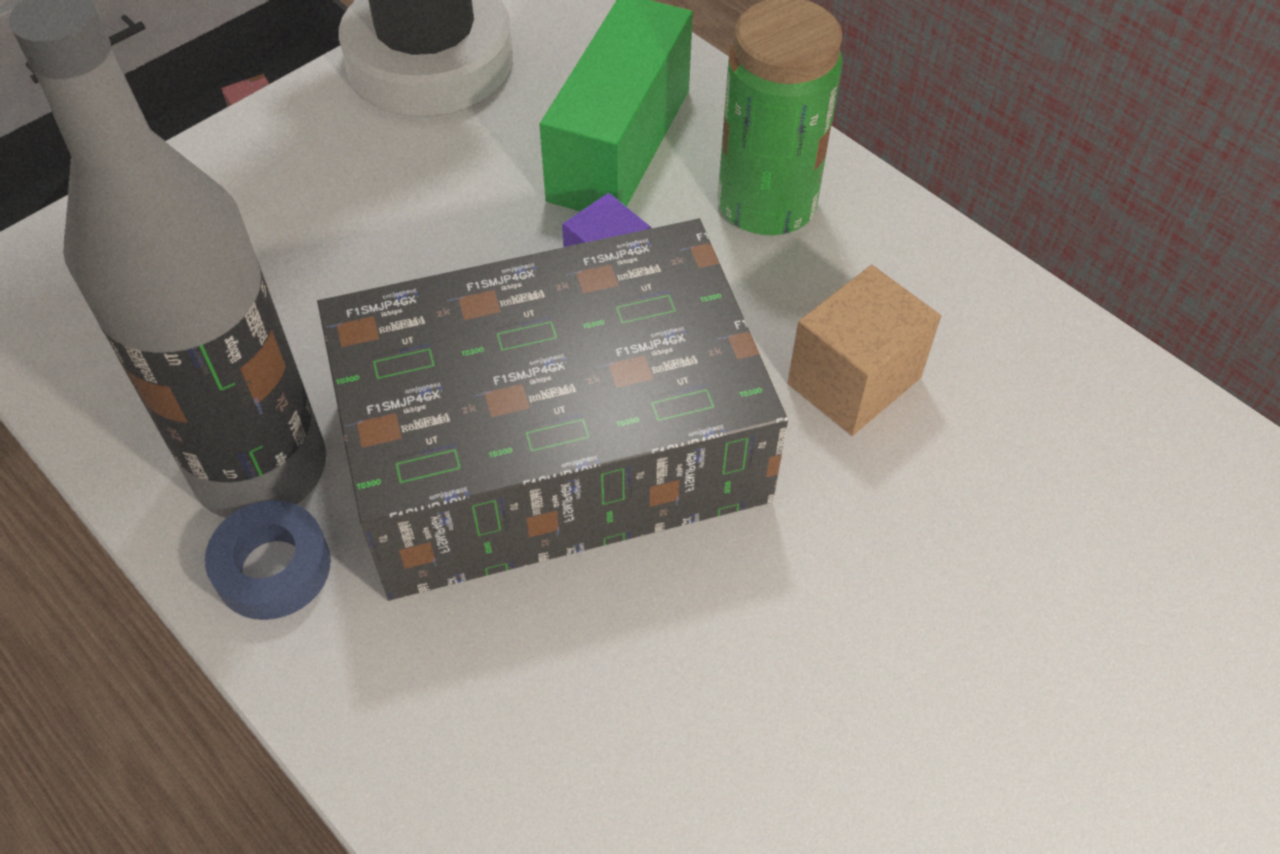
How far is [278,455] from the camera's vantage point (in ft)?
2.120

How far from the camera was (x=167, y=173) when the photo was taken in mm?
511

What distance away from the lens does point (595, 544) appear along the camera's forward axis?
0.668 meters

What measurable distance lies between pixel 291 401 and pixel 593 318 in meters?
0.160

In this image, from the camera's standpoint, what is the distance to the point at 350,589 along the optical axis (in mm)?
657

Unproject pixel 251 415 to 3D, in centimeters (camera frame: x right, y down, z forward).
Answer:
(-19.0, -0.6, 61.1)

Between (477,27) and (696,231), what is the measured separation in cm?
27.7

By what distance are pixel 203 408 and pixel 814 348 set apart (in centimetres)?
32.0

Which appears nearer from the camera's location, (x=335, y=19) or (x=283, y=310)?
(x=283, y=310)

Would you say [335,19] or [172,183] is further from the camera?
[335,19]

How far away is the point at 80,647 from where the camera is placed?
5.087 feet

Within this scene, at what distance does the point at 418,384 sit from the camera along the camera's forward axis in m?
0.631

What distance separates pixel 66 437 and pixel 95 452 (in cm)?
2.1

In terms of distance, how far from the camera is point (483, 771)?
603mm

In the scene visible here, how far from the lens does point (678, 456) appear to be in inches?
24.37

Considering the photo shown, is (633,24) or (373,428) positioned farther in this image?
(633,24)

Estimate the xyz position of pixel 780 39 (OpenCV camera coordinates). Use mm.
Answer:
(78, -215, 695)
